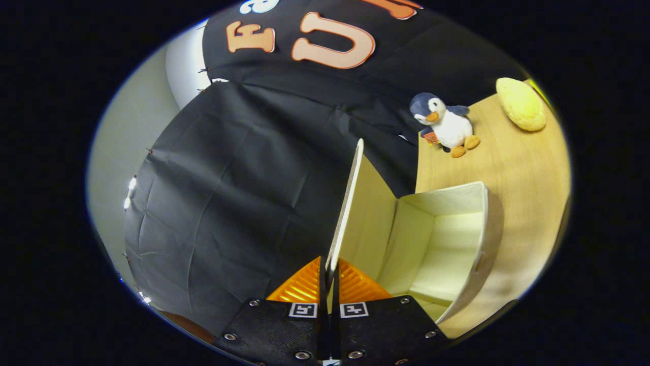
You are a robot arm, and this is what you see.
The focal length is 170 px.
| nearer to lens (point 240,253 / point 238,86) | point 240,253 |
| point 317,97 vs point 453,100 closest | point 453,100 |
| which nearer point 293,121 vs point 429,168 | point 429,168 |
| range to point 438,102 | 0.32 m |
